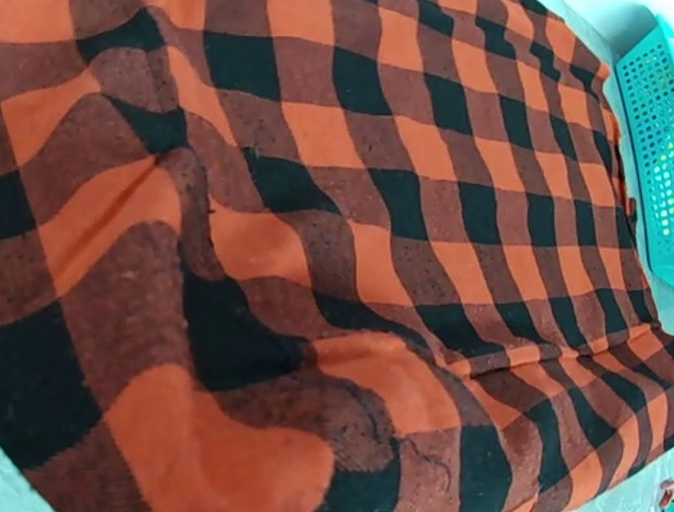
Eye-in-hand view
1. Camera-to-point at <200, 36> range?
24.3cm
2. Looking from the camera, how much further away is the point at <425, 209> than the point at <202, 37>?
6.6cm
3. how far the point at <202, 37> from the shirt at pixel <269, 234>
10.5cm
4. Need depth of the shirt at pixel <269, 234> from the camera.
23.9cm
5. What's the distance from my viewpoint to the point at <337, 54>?
29.4cm
